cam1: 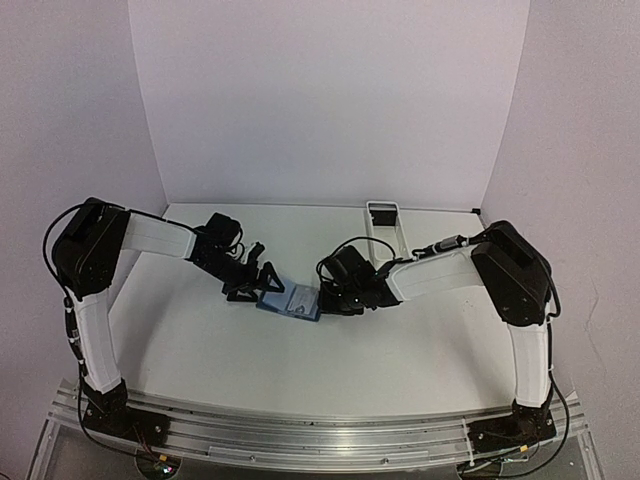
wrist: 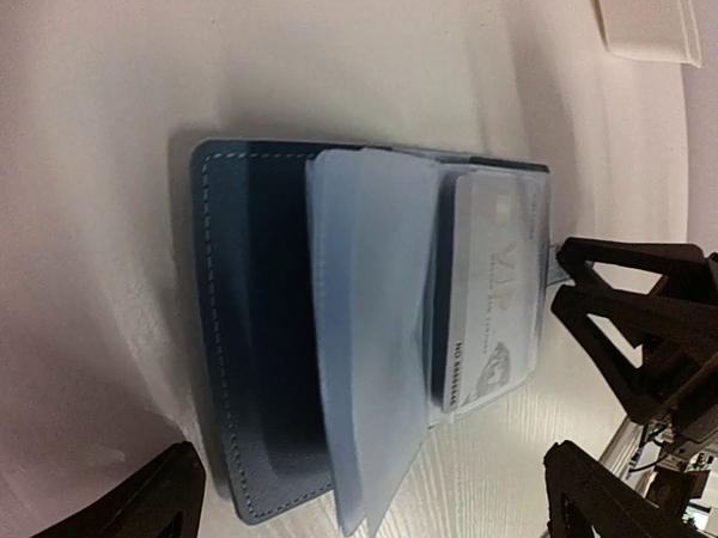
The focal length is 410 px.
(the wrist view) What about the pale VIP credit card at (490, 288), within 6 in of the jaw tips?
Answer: Yes
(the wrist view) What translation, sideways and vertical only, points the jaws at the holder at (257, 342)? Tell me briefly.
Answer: About 1.1 in to the left and 1.2 in up.
